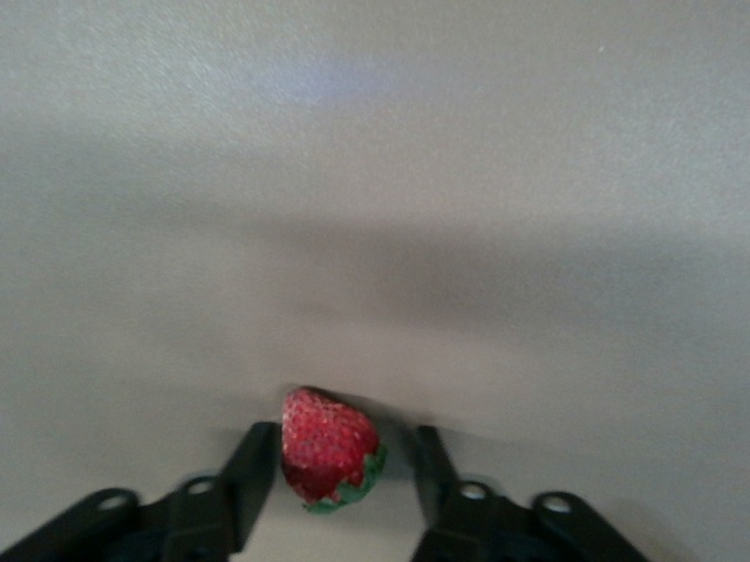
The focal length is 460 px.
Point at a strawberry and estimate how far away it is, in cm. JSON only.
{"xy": [332, 447], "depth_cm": 13.5}
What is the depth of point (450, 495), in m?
0.11
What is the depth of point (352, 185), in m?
0.13
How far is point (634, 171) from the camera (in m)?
0.13
